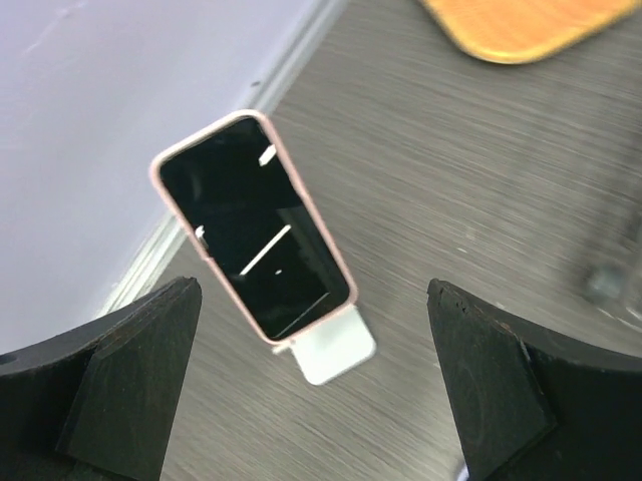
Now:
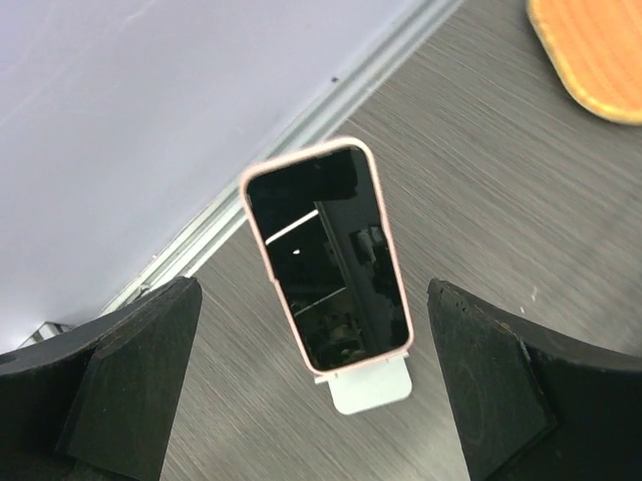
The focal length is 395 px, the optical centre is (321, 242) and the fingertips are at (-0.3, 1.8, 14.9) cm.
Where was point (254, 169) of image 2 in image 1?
[163, 155]
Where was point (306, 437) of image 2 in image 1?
[286, 416]
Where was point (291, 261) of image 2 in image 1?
[222, 238]
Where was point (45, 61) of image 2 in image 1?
out of view
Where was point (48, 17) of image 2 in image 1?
out of view
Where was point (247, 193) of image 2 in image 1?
[160, 178]
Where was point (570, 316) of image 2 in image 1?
[506, 245]
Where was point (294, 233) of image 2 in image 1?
[217, 211]
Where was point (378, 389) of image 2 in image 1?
[342, 352]
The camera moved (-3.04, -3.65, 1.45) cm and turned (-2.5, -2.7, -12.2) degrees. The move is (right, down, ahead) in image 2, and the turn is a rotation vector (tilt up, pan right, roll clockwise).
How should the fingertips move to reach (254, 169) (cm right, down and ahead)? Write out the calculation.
Match in image 1: (163, 155)
Lens distortion: small
Without the rotation = (163, 155) rotated by (2.5, 2.7, 12.2) degrees = (206, 109)
Disparity in y = 109 - 169 = -60 px
Pixels from centre = 109 - 242 = -133 px
Depth = (focal length × move down - pixels from centre × move ahead) / disparity = (395 × (-3.65) - (-133) × 1.45) / (-60) = (-1441.75 - (-192.85)) / (-60) = -1248.9 / (-60) = 20.8 cm
Right of the camera = (x - centre x) × depth / focal length = (254 - 321) × 20.8 / 395 = -3.5 cm
Down from the camera = (y - centre y) × depth / focal length = (169 - 242) × 20.8 / 395 = -3.8 cm
From the fingertips = (right, down, depth) - fingertips = (-3.5, -3.8, 20.8) - (-0.3, 1.8, 14.9) = (-3.2, -5.6, 5.9) cm
Between the fingers? no
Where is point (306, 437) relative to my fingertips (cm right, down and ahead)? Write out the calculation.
Match in image 1: (286, 416)
Lens distortion: small
Without the rotation = (286, 416) rotated by (2.5, 2.7, 12.2) degrees = (272, 386)
Disparity in y = 386 - 437 = -51 px
Pixels from centre = 386 - 242 = 144 px
Depth = (focal length × move down - pixels from centre × move ahead) / disparity = (395 × (-3.65) - 144 × 1.45) / (-51) = (-1441.75 - 208.8) / (-51) = -1650.55 / (-51) = 32.4 cm
Right of the camera = (x - centre x) × depth / focal length = (306 - 321) × 32.4 / 395 = -1.2 cm
Down from the camera = (y - centre y) × depth / focal length = (437 - 242) × 32.4 / 395 = 16.0 cm
From the fingertips = (right, down, depth) - fingertips = (-1.2, 16.0, 32.4) - (-0.3, 1.8, 14.9) = (-0.9, 14.2, 17.5) cm
Between the fingers? no
